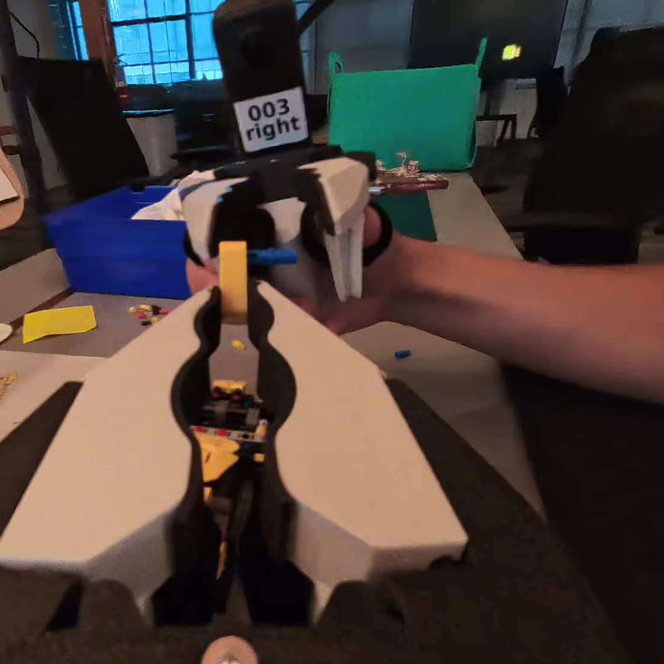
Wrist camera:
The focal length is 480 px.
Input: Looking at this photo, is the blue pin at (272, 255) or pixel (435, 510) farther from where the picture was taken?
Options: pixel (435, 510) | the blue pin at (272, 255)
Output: the blue pin at (272, 255)
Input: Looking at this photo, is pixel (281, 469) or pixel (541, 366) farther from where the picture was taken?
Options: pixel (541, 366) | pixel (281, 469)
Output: pixel (541, 366)
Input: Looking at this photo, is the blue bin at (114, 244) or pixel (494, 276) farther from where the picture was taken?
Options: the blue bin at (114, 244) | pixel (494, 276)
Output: the blue bin at (114, 244)
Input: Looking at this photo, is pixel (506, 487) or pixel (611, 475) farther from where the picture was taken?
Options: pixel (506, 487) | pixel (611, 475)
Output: pixel (611, 475)
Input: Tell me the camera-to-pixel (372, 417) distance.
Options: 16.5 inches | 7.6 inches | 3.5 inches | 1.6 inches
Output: 3.5 inches
